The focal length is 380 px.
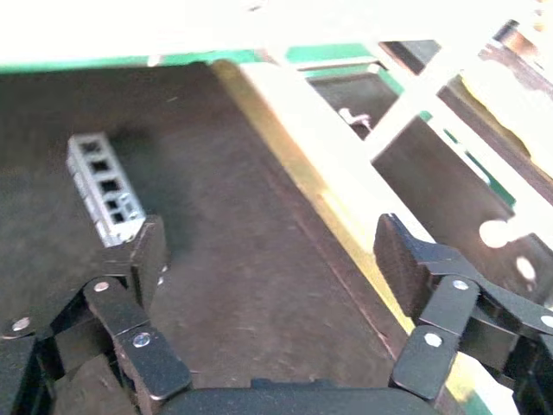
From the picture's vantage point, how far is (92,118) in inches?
11.04

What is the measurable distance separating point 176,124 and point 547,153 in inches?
29.39

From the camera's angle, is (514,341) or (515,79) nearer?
(514,341)

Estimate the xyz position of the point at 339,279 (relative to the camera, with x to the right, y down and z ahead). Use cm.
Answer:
(5.2, 6.1, 32.0)

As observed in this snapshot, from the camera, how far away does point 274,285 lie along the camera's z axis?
11.20 inches

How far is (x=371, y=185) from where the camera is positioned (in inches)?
19.47

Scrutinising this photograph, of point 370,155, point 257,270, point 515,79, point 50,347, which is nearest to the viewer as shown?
point 50,347

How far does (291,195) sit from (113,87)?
0.587 ft

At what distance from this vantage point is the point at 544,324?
0.327 feet

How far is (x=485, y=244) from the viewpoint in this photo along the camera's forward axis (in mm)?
1209

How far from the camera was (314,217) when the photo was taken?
13.56 inches

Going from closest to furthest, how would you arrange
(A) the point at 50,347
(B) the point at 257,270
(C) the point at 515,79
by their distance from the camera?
1. (A) the point at 50,347
2. (B) the point at 257,270
3. (C) the point at 515,79

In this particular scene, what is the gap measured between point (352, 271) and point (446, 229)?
929 millimetres

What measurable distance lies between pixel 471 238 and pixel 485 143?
51.6cm

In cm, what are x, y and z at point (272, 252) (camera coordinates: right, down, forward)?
(-0.4, 3.6, 30.1)

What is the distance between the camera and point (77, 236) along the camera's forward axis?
9.00 inches

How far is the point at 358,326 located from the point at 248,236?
0.114m

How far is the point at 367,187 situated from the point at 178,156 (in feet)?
0.879

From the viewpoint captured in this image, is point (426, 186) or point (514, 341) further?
point (426, 186)

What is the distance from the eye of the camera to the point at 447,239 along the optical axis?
44.52 inches

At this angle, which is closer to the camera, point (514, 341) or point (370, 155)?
point (514, 341)

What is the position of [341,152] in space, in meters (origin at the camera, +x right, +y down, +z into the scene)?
(0.084, -0.072, 0.503)

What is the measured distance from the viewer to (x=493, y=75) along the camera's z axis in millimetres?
891
